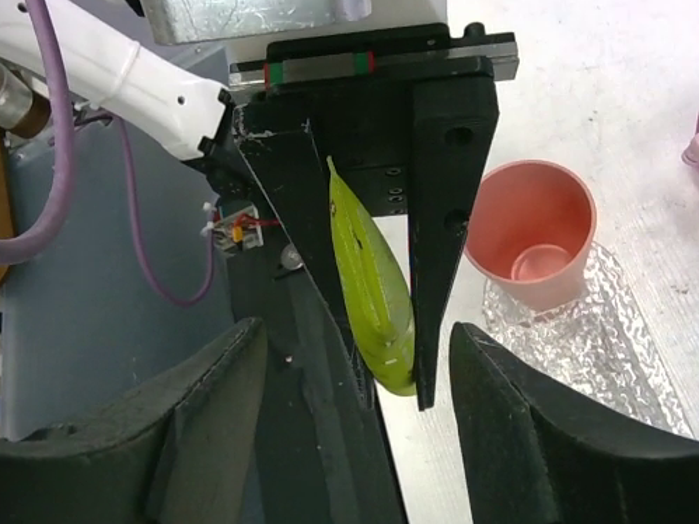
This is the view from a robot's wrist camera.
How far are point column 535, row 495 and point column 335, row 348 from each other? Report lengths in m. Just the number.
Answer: 0.466
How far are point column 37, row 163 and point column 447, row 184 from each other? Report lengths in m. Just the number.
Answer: 0.847
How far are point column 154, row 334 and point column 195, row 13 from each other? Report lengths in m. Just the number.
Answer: 0.590
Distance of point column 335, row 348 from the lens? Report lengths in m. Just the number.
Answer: 0.535
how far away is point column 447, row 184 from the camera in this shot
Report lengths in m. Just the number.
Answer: 0.158
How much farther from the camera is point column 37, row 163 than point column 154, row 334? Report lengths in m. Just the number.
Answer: 0.194
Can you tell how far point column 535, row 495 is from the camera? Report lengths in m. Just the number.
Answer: 0.074
